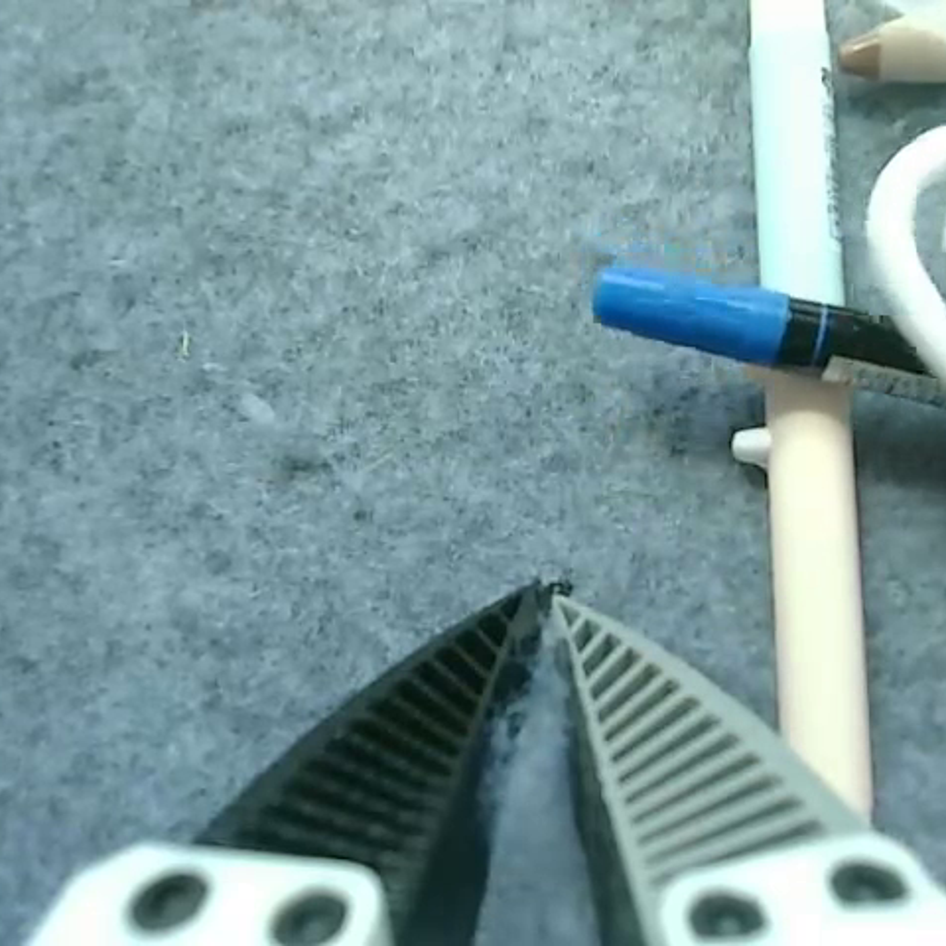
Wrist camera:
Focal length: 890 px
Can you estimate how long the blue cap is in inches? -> 1.0 inches
